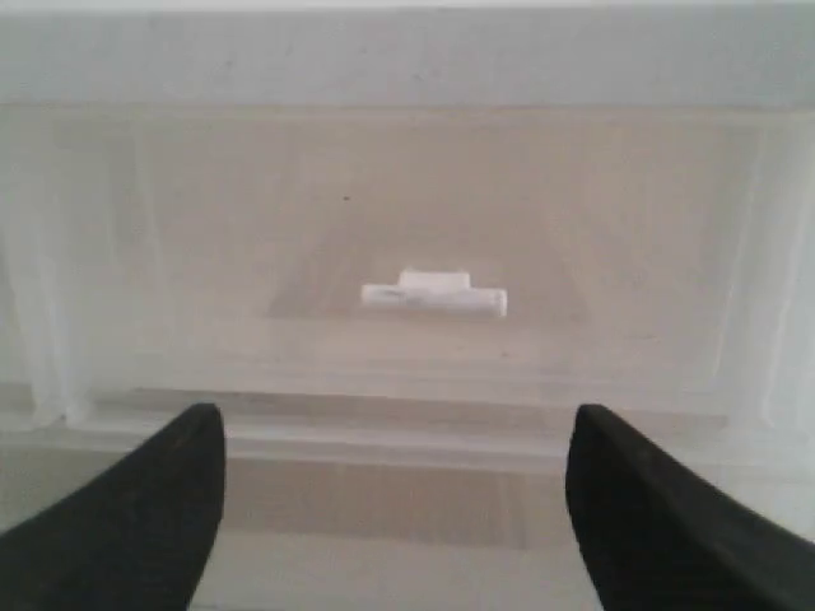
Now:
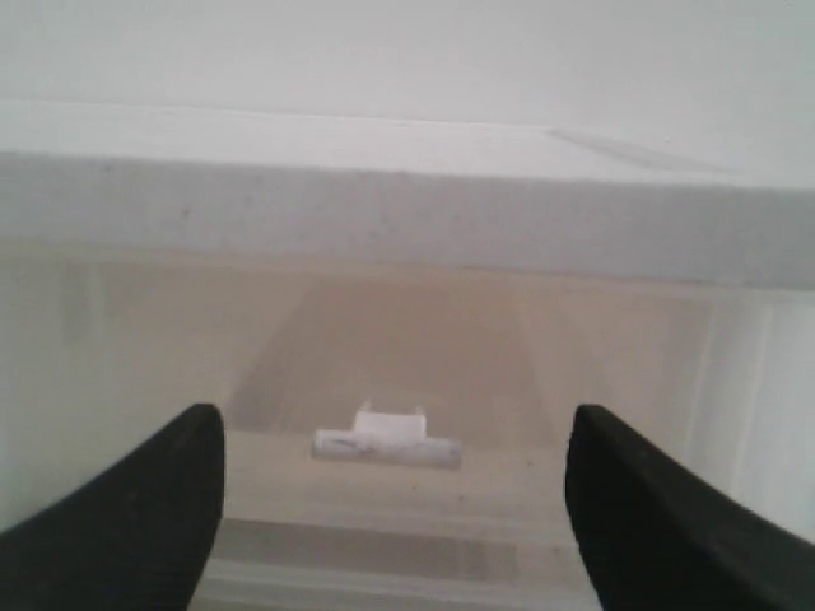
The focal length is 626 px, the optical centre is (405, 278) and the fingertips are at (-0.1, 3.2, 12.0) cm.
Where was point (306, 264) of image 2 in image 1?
[350, 115]
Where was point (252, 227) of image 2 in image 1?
[295, 76]
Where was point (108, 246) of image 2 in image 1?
[155, 105]
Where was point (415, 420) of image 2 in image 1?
[459, 276]
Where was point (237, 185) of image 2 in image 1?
[278, 32]
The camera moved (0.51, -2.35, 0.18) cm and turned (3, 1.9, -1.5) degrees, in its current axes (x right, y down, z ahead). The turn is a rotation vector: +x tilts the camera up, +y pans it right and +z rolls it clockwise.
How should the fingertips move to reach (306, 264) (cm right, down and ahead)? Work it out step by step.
Same point in image 1: (350, 115)
Lens distortion: small
With the camera's turn undone = (350, 115) rotated by (-3, -1.9, 1.5) degrees = (334, 147)
Parallax in y = 147 - 264 = -117 px
Pixels from centre = 147 - 278 = -131 px
Depth = (focal length * move down - pixels from centre * move ahead) / parallax = (626 * (-2.35) - (-131) * 0.18) / (-117) = (-1471.1 - (-23.58)) / (-117) = -1447.52 / (-117) = 12.4 cm
Right of the camera = (x - centre x) * depth / focal length = (306 - 405) * 12.4 / 626 = -2.0 cm
Down from the camera = (y - centre y) * depth / focal length = (264 - 278) * 12.4 / 626 = -0.3 cm
From the fingertips = (right, down, depth) - fingertips = (-2.0, -0.3, 12.4) - (-0.1, 3.2, 12.0) = (-1.9, -3.5, 0.4) cm
Between the fingers? no
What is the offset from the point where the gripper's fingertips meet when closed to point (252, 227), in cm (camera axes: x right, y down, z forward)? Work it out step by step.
Same point in image 1: (295, 76)
Lens distortion: small
With the camera's turn undone = (295, 76) rotated by (-3, -1.9, 1.5) degrees = (280, 107)
Parallax in y = 107 - 227 = -120 px
Pixels from centre = 107 - 278 = -171 px
Depth = (focal length * move down - pixels from centre * move ahead) / parallax = (626 * (-2.35) - (-171) * 0.18) / (-120) = (-1471.1 - (-30.78)) / (-120) = -1440.32 / (-120) = 12.0 cm
Right of the camera = (x - centre x) * depth / focal length = (252 - 405) * 12.0 / 626 = -2.9 cm
Down from the camera = (y - centre y) * depth / focal length = (227 - 278) * 12.0 / 626 = -1.0 cm
From the fingertips = (right, down, depth) - fingertips = (-2.9, -1.0, 12.0) - (-0.1, 3.2, 12.0) = (-2.8, -4.2, 0.0) cm
Between the fingers? no
